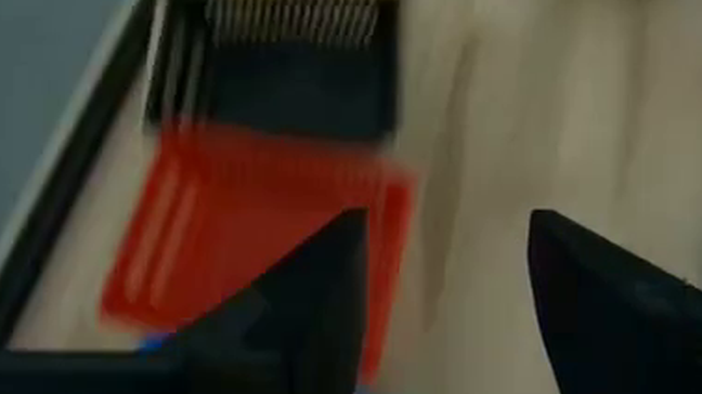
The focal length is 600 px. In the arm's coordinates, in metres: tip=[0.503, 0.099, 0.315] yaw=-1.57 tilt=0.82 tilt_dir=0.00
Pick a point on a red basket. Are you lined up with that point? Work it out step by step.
Red basket: at (244, 188)
Where the gripper would land if lowered straight down: (426, 386)
Error right in the picture ≈ -0.117 m
Error up in the picture ≈ 0.117 m
Picture right, in the arm's axes = (cos(yaw), sin(yaw)) = (cos(-1.57), sin(-1.57)) = (0.001, -1.000)
Picture up, in the arm's axes = (-sin(yaw), cos(yaw)) = (1.000, 0.001)
Move = error right × picture right + error up × picture up = -0.117 × (0.001, -1.000) + 0.117 × (1.000, 0.001) = (0.117, 0.117) m
Target = tip + move = (0.503, 0.099) + (0.117, 0.117) = (0.620, 0.216) m
Distance to move = √(0.117² + 0.117²) = 0.165 m
Lined up (within 0.02 m)? 0.165 ≥ 0.02, so no
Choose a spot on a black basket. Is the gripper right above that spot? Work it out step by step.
Black basket: at (277, 56)
Where the gripper would land if lowered straight down: (426, 386)
Error right in the picture ≈ -0.106 m
Error up in the picture ≈ 0.223 m
Picture right, in the arm's axes = (cos(yaw), sin(yaw)) = (cos(-1.57), sin(-1.57)) = (0.001, -1.000)
Picture up, in the arm's axes = (-sin(yaw), cos(yaw)) = (1.000, 0.001)
Move = error right × picture right + error up × picture up = -0.106 × (0.001, -1.000) + 0.223 × (1.000, 0.001) = (0.223, 0.106) m
Target = tip + move = (0.503, 0.099) + (0.223, 0.106) = (0.726, 0.205) m
Distance to move = √(0.223² + 0.106²) = 0.247 m
Lined up (within 0.02 m)? 0.247 ≥ 0.02, so no
